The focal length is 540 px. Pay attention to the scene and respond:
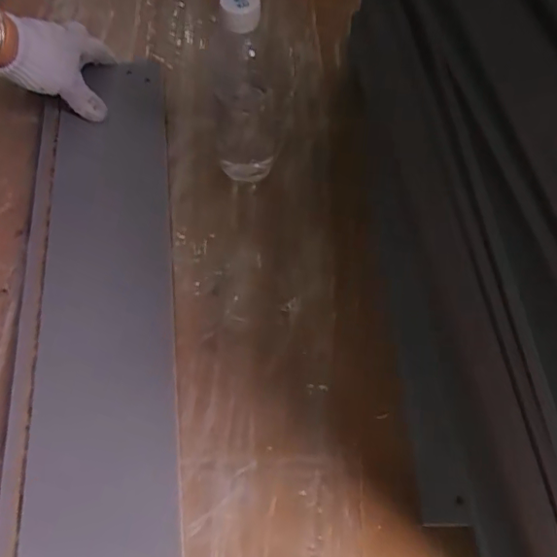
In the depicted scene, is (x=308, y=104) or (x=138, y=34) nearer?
(x=308, y=104)

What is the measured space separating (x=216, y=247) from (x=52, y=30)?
0.29 metres

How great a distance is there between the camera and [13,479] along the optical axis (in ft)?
1.31

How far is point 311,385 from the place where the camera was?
452mm

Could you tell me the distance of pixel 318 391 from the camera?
0.45 m

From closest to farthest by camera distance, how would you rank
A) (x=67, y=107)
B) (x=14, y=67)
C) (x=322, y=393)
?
(x=322, y=393) → (x=14, y=67) → (x=67, y=107)

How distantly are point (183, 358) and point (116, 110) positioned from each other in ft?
0.97

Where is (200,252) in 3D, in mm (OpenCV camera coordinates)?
(-74, -25, 514)

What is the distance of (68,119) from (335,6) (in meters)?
0.40

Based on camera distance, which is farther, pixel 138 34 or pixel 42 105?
pixel 138 34

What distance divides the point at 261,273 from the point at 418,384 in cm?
21.0

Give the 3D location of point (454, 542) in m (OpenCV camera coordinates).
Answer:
(0.124, 0.187, 0.394)

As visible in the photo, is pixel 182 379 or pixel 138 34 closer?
pixel 182 379

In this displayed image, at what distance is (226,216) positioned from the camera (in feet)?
1.76

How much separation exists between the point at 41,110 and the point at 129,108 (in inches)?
3.82

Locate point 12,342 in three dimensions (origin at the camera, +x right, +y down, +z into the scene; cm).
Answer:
(-23.0, 5.5, 46.2)

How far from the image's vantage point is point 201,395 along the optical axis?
447mm

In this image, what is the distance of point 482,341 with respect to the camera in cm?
53.3

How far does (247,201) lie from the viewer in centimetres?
55.0

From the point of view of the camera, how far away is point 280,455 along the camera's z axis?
1.395 ft

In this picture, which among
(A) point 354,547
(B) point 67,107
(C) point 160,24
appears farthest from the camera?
(C) point 160,24

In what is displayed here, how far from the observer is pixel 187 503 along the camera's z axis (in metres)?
0.40

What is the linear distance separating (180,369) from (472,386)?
30.0 centimetres
